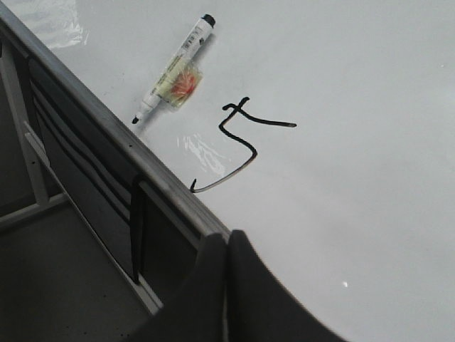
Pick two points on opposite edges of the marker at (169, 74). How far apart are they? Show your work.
Physical span ~ 13.3 cm
Edge pixels: (135, 122), (211, 16)
Span in the image = sqrt((211 - 135)**2 + (122 - 16)**2) = 130 px
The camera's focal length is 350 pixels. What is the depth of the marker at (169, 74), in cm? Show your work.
Depth = focal length * physical span / span in the image = 350 * 13.3 / 130 = 35.8 cm
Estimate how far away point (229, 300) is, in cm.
9.2
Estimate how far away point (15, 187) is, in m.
1.15
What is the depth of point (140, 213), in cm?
55.2
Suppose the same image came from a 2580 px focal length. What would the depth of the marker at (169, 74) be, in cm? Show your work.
Depth = focal length * physical span / span in the image = 2580 * 13.3 / 130 = 264.0 cm
